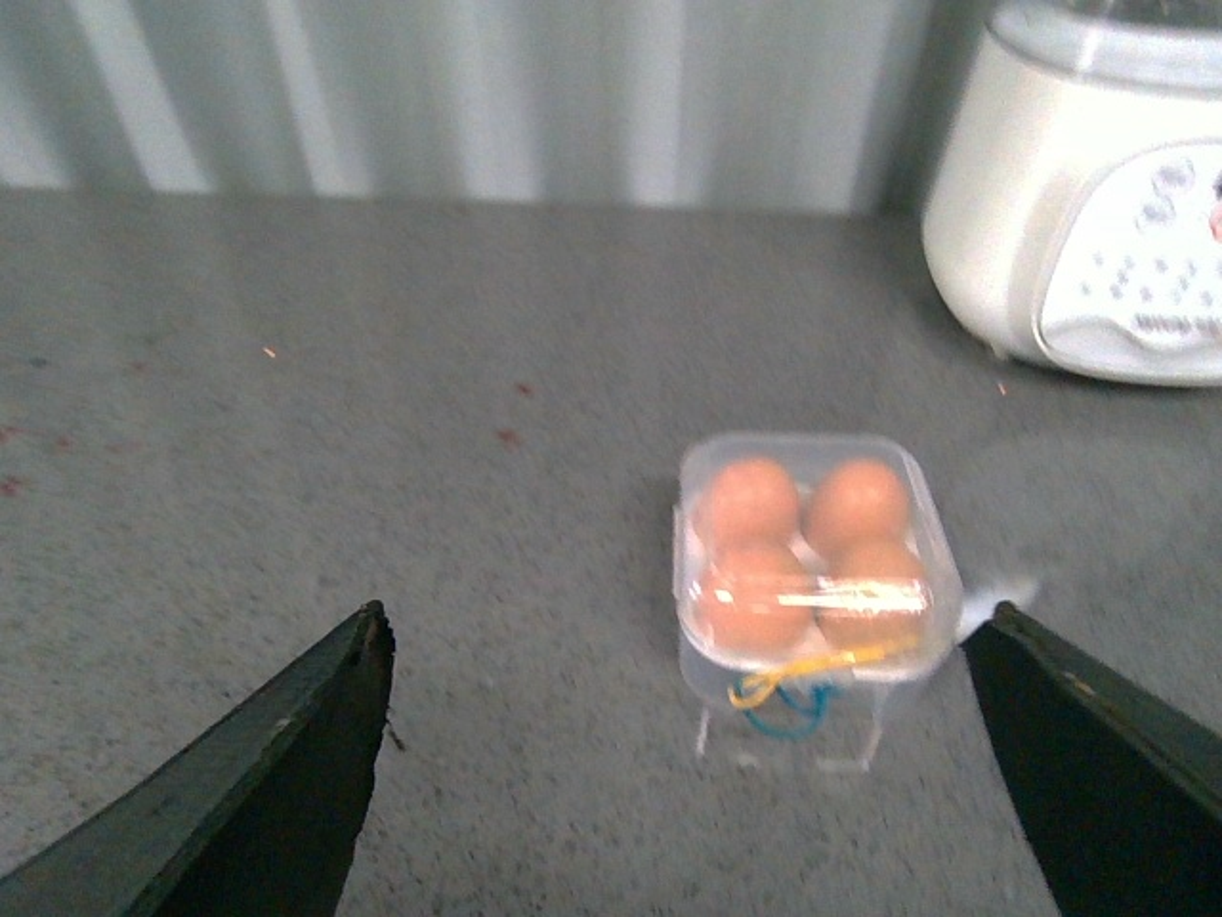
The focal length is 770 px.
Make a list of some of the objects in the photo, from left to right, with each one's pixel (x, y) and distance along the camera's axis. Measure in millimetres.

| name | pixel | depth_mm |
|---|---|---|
| brown egg | [741, 608] | 262 |
| brown egg | [751, 499] | 295 |
| clear plastic egg container | [818, 585] | 269 |
| brown egg | [860, 501] | 295 |
| brown egg | [884, 558] | 271 |
| white rice cooker | [1072, 220] | 386 |

